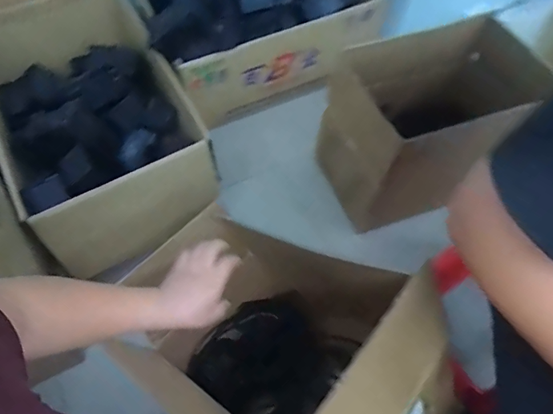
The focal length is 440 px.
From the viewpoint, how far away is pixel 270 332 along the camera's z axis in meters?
0.961

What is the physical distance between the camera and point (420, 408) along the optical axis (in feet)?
2.055

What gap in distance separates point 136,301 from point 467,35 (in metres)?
1.157

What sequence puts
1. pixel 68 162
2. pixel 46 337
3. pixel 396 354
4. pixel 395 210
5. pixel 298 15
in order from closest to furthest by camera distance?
pixel 46 337 < pixel 396 354 < pixel 68 162 < pixel 395 210 < pixel 298 15

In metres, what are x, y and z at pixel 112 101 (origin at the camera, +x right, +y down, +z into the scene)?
(-0.429, -0.272, 1.126)

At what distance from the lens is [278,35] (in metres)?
1.281

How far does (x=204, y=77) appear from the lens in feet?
4.173

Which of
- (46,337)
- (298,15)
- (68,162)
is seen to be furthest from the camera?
(298,15)

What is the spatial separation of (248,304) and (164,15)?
2.496 feet

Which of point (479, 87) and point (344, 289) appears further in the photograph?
point (479, 87)

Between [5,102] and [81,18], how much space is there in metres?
0.395

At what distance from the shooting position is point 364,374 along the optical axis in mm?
527

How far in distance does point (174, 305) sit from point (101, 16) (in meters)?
1.243

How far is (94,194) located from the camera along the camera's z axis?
39.09 inches

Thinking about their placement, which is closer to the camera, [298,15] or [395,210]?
[395,210]

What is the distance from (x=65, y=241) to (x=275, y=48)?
78.9 cm

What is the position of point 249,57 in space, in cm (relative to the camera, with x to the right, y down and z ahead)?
(-8.3, -42.5, 129.2)

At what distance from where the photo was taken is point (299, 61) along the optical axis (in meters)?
1.385

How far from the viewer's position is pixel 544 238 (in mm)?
402

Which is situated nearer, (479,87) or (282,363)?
(282,363)

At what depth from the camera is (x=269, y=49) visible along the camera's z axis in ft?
4.260

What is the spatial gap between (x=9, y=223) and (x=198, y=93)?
2.073 ft

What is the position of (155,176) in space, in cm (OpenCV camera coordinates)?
(-30.1, -7.4, 107.0)
